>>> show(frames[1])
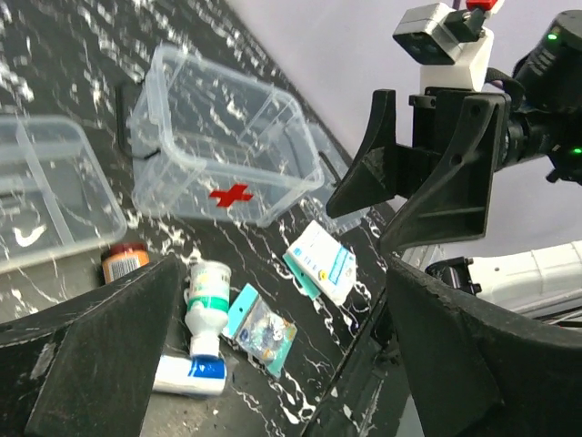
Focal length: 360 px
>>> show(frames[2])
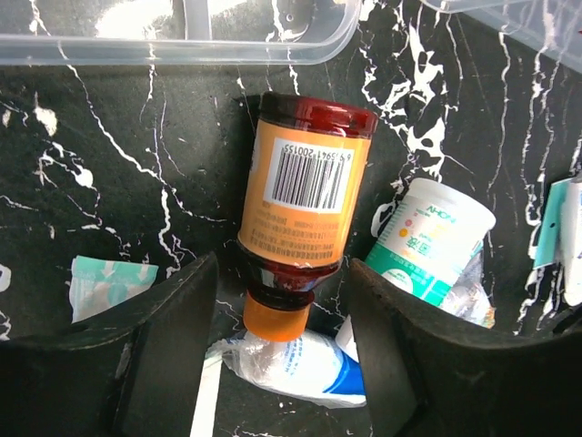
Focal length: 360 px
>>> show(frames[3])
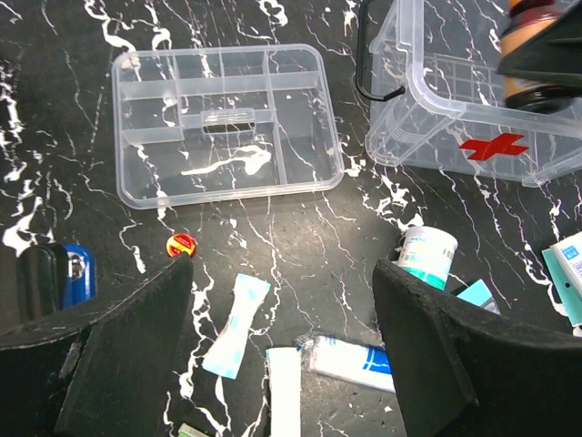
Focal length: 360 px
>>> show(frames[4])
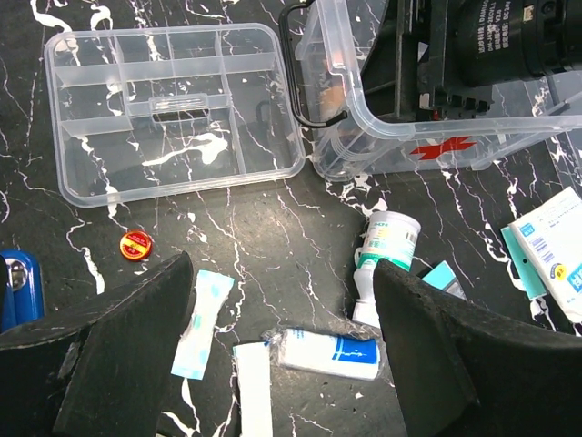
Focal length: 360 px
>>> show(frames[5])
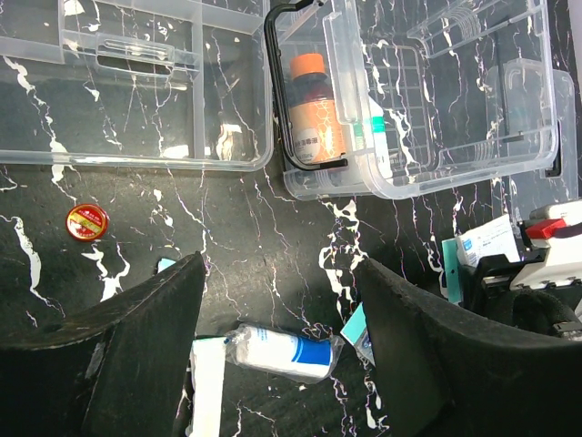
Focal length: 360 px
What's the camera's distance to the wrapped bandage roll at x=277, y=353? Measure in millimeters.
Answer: 286mm
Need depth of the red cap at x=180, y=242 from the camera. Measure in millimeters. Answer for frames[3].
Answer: 320mm
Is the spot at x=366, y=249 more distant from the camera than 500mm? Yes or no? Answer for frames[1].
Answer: yes
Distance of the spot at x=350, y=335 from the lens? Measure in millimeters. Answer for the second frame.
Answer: 187mm
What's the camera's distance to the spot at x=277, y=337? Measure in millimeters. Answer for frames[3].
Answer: 318mm
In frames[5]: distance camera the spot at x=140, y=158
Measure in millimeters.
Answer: 265mm
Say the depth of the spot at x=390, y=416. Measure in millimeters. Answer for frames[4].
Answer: 318mm
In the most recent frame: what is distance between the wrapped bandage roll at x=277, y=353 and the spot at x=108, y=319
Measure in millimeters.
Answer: 223mm
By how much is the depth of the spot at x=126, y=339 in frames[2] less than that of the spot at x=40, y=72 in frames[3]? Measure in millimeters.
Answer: 282mm
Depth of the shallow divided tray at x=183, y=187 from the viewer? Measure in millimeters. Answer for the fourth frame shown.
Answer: 300mm
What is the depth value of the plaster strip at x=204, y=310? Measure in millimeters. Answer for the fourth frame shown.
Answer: 298mm
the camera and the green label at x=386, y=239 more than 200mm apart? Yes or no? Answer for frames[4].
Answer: yes
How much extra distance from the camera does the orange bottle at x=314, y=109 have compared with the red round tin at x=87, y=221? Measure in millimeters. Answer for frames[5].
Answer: 41mm
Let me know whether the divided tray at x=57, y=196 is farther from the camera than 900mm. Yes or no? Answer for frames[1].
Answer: no
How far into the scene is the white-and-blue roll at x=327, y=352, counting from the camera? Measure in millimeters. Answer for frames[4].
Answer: 287mm
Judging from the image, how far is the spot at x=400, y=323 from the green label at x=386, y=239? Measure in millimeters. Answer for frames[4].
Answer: 201mm
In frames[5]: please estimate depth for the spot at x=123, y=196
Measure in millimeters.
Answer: 261mm
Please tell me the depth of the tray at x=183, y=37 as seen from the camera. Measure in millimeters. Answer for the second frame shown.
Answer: 127mm
